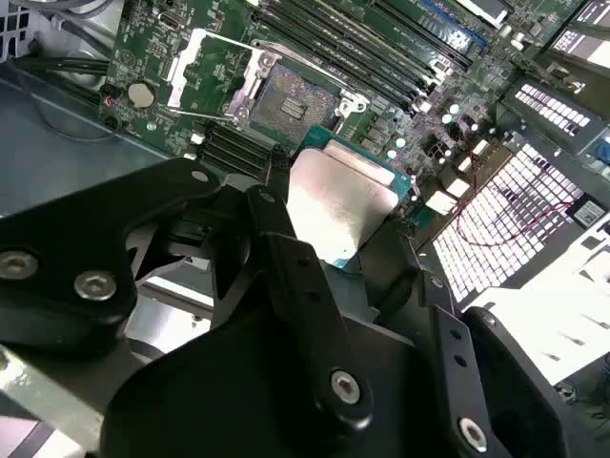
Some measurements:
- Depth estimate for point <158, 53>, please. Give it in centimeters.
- 29.0 centimeters
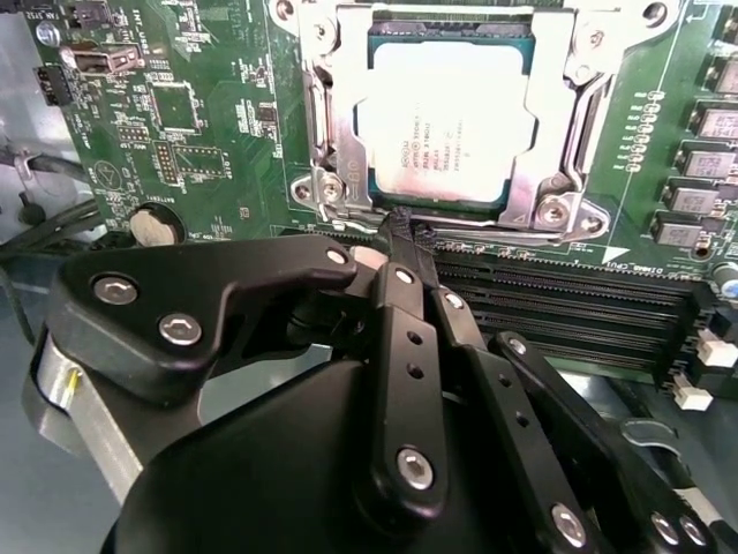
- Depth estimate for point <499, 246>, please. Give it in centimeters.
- 15.1 centimeters
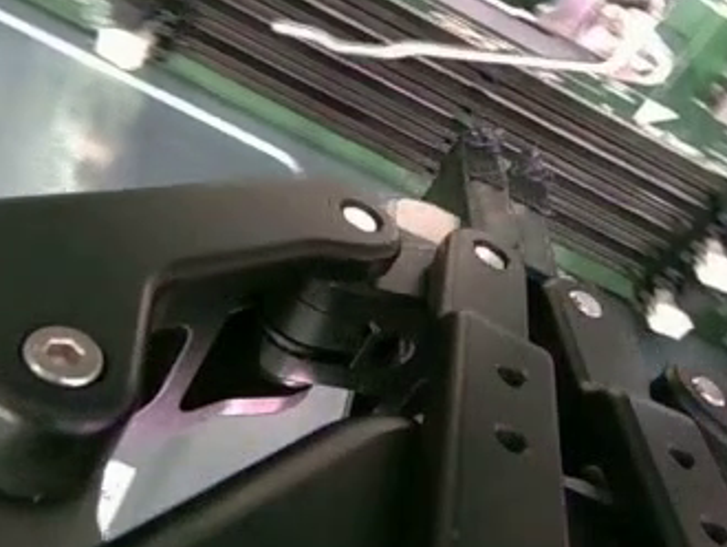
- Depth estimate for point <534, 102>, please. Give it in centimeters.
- 20.1 centimeters
